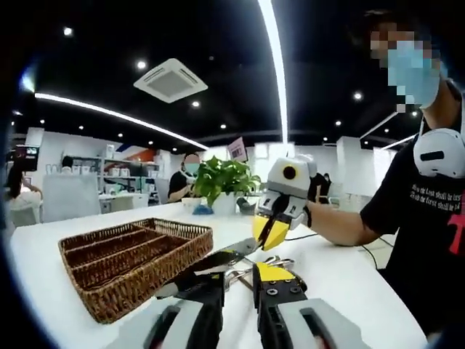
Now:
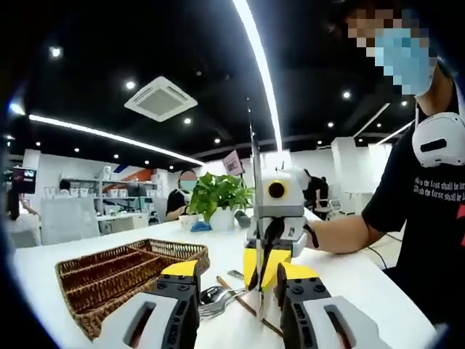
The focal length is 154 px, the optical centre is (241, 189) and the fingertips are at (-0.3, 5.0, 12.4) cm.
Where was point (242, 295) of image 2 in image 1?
[245, 276]
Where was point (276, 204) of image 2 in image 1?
[287, 184]
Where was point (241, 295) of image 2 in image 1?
[244, 276]
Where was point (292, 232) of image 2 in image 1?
[293, 210]
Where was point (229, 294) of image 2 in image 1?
[232, 274]
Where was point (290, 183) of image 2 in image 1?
[301, 169]
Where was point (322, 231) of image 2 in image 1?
[320, 215]
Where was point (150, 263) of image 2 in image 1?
[155, 242]
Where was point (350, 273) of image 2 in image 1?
[345, 265]
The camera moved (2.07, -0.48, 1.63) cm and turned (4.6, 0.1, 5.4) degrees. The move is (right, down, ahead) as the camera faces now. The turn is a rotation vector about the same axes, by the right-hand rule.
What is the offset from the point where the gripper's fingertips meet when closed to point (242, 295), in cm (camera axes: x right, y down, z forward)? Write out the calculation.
Same point in image 1: (245, 276)
Lens distortion: too large to triangulate
Depth by eye ≈ 21.3 cm
Right of the camera ≈ 0.2 cm
Down from the camera ≈ 17.7 cm
From the fingertips = (right, down, depth) − fingertips = (0.2, 17.7, 21.3) − (-0.3, 5.0, 12.4) = (0.5, 12.7, 8.9) cm
Would closing now pinch that exact spot? no
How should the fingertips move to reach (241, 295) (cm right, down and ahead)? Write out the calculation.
Same point in image 1: (244, 276)
Lens distortion: too large to triangulate
Depth by eye ≈ 21.3 cm
Right of the camera ≈ 0.1 cm
Down from the camera ≈ 17.7 cm
From the fingertips = (right, down, depth) − fingertips = (0.1, 17.7, 21.3) − (-0.3, 5.0, 12.4) = (0.4, 12.7, 8.9) cm
Would closing now pinch that exact spot? no
